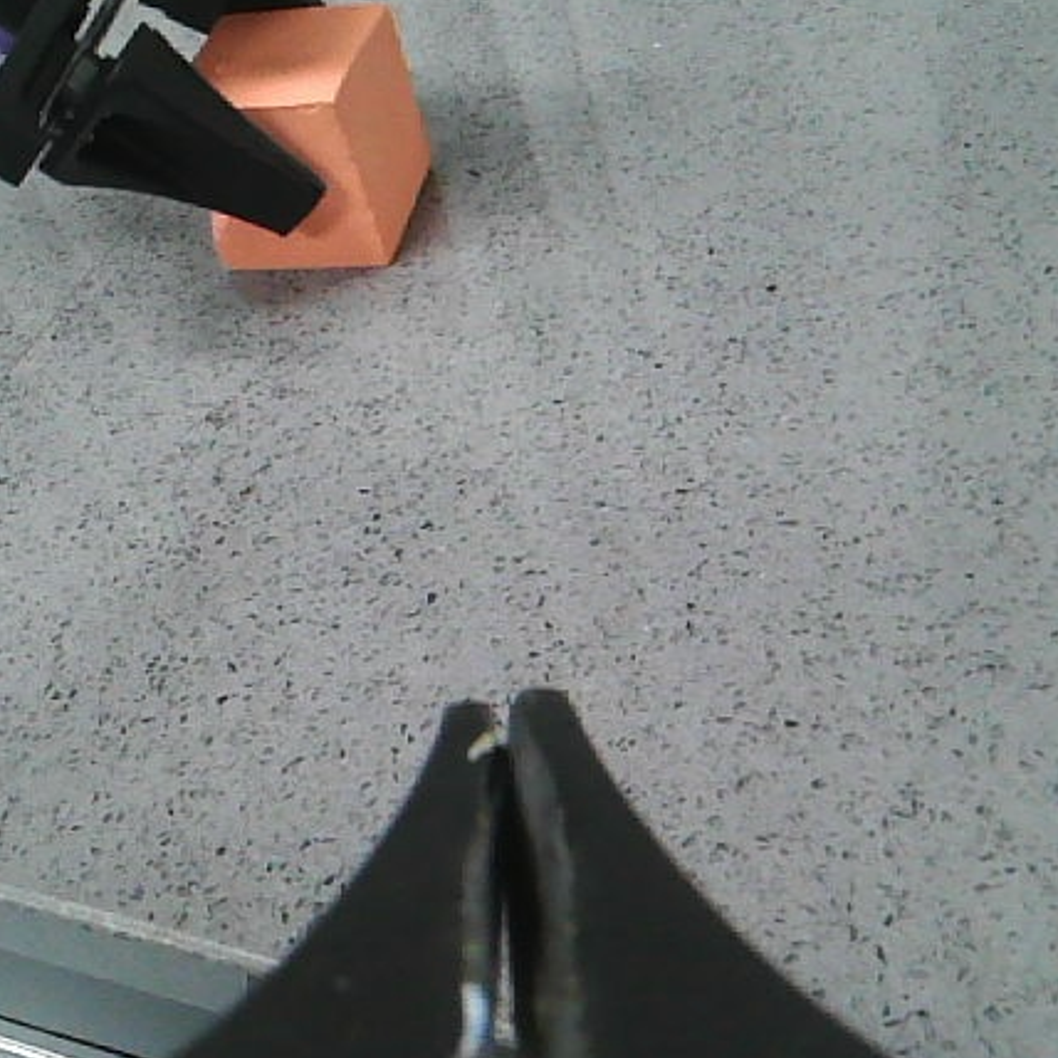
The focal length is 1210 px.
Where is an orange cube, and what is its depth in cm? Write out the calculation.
Location: (320, 77)
Edges: (302, 7), (329, 266)
Span in the image = sqrt((329 - 302)**2 + (266 - 7)**2) = 260 px
Real span ~ 8.3 cm
Depth = focal length * real span / span in the image = 1210 * 8.3 / 260 = 38.6 cm
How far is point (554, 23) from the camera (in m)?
0.496
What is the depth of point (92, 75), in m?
0.332
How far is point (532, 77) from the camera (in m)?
0.468
